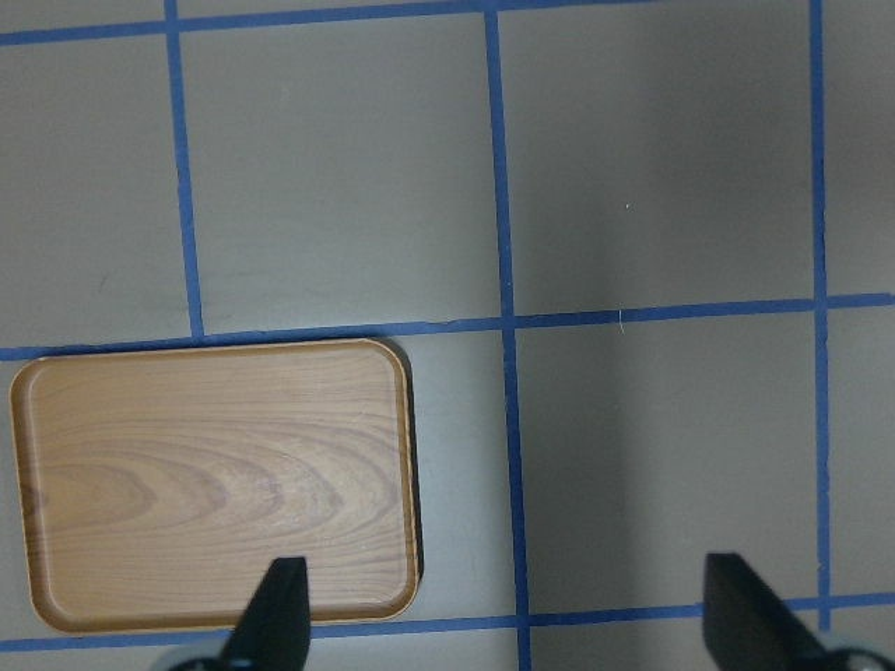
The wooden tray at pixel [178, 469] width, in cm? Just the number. 31.1
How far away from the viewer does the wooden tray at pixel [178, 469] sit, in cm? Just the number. 51.2
